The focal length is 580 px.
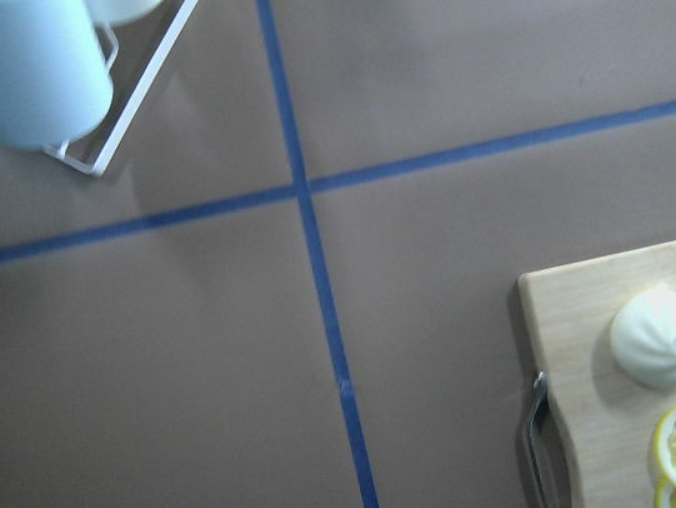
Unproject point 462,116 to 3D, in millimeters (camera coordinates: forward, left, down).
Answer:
(409, -87, -95)

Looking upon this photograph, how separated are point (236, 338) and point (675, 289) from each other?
0.956 feet

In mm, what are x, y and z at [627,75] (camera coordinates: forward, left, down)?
(415, -203, -125)

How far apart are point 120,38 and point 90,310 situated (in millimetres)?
191

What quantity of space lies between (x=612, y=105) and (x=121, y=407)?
0.394 m

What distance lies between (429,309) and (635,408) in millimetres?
145

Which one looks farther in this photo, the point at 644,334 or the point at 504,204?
the point at 504,204

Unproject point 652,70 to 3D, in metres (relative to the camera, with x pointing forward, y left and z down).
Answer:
(0.416, -0.221, -0.129)

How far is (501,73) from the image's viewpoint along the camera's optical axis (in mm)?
413

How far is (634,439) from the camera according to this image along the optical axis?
0.372m

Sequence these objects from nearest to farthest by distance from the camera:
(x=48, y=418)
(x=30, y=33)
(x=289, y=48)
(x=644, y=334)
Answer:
1. (x=30, y=33)
2. (x=644, y=334)
3. (x=48, y=418)
4. (x=289, y=48)

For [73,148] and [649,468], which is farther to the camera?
[73,148]

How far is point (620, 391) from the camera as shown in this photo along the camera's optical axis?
0.376 m

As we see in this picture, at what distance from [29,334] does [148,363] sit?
0.082 m

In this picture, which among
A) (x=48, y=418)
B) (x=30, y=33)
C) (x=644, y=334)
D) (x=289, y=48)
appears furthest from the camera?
(x=289, y=48)

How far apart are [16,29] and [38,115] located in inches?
1.83

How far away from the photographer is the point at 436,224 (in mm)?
400

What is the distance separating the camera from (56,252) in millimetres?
391

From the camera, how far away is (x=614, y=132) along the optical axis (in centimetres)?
41.0

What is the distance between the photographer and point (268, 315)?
1.278 ft

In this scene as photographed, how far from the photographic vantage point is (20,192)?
395mm

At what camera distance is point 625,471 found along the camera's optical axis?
0.370 m

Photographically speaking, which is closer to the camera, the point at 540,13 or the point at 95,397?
the point at 95,397
